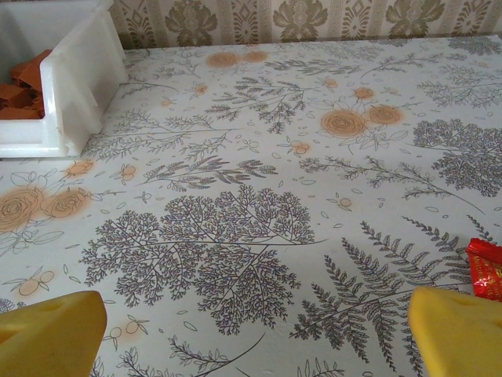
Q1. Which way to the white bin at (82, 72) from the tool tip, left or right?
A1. Left.

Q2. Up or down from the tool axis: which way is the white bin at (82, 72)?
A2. Up.

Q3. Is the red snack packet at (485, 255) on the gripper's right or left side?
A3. Right.

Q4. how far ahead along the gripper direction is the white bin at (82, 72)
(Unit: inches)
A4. Roughly 8.3 inches.

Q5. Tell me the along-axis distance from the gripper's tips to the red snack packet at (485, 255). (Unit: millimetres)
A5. Roughly 68 millimetres.

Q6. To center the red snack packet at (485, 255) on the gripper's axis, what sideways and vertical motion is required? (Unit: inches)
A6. Right by 5.1 inches / down by 1.4 inches.

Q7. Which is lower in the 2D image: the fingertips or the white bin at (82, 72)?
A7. The fingertips.

